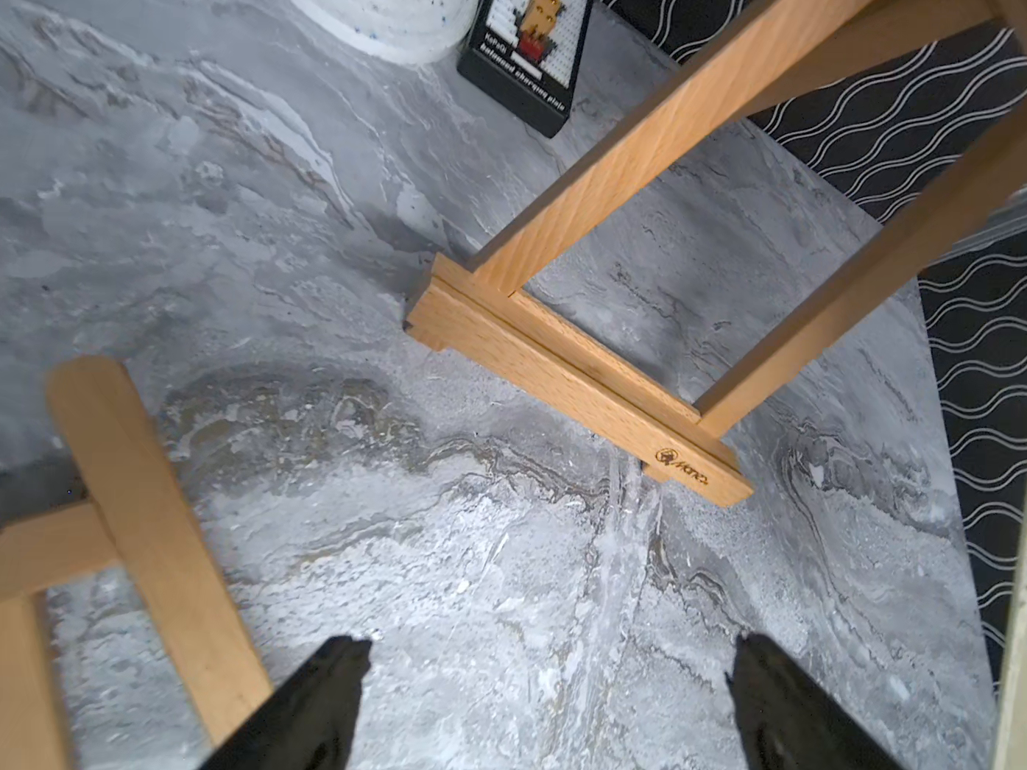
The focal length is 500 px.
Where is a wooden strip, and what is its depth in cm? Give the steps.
Location: (806, 5)
Endpoints: (661, 88), (701, 138)
Size in the image = √((701 - 661)² + (138 - 88)²) = 64 px
Real size ≈ 2.0 cm
Depth = focal length × real size / size in the image = 500 × 2.0 / 64 = 15.6 cm
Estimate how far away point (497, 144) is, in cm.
28.8
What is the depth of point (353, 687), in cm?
9.8
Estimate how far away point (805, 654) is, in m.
0.348
